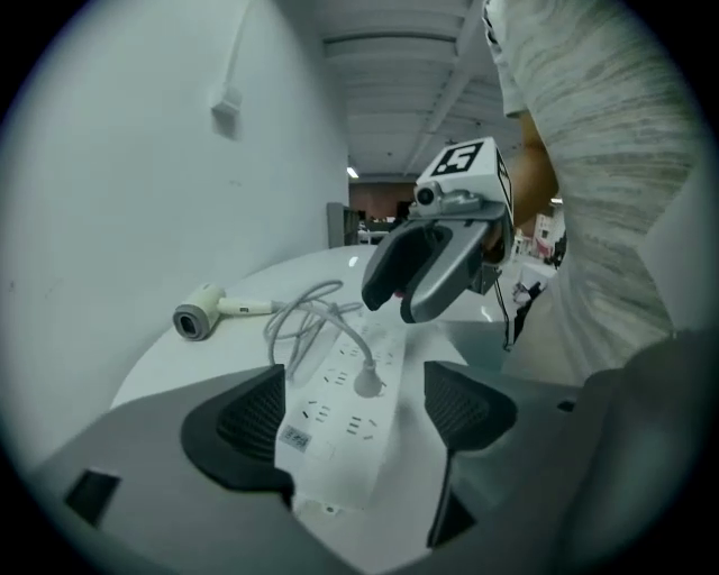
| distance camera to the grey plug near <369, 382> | 6 inches |
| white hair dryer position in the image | <201, 313> |
